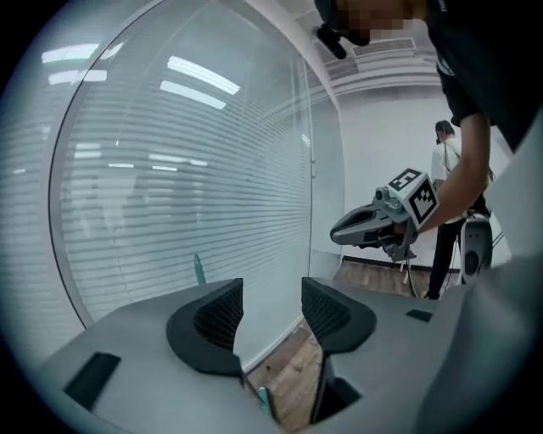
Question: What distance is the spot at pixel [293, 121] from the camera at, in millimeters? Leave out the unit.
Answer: 658

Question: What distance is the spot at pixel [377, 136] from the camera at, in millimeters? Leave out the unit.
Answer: 1453

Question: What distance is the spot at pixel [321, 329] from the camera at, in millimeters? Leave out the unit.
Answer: 64

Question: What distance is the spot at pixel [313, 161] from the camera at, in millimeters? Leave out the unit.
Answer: 858

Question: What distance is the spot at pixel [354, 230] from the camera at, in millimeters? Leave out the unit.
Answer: 187

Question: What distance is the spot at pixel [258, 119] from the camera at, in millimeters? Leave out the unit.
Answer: 471

